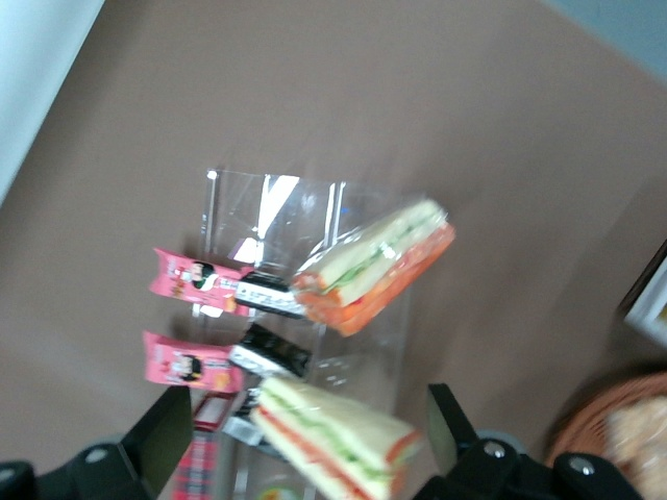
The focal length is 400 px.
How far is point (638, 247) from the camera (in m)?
0.491
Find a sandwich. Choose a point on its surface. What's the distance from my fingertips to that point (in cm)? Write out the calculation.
Where the fingertips would meet: pixel (312, 388), depth ≈ 15.5 cm
Sandwich: pixel (352, 450), depth ≈ 29.1 cm
Forward = object depth − fingertip depth = 29.1 − 15.5 = 13.6 cm
Right of the fingertips ≈ 2.0 cm
Down from the fingertips ≈ 9.3 cm
Distance = √(forward² + right² + down²) = √(13.6² + 2.0² + 9.3²) = 16.6 cm
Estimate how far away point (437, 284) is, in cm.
50.9
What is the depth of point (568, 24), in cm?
46.7
